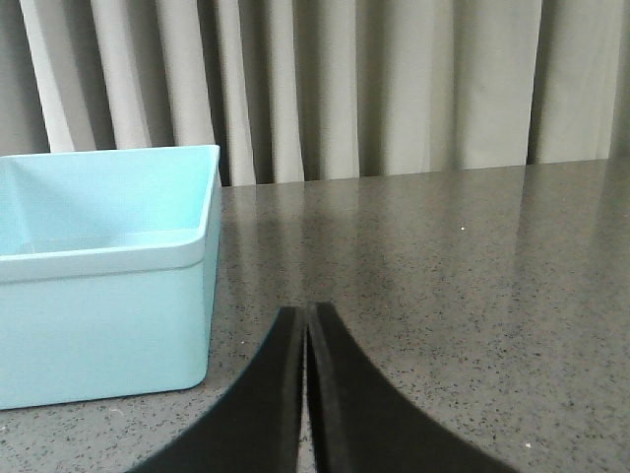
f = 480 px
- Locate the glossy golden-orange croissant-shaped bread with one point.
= can't see any glossy golden-orange croissant-shaped bread
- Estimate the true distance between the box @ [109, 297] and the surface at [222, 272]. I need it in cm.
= 20.1
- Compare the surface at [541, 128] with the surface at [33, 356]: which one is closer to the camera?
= surface at [33, 356]
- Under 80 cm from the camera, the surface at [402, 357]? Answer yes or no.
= yes
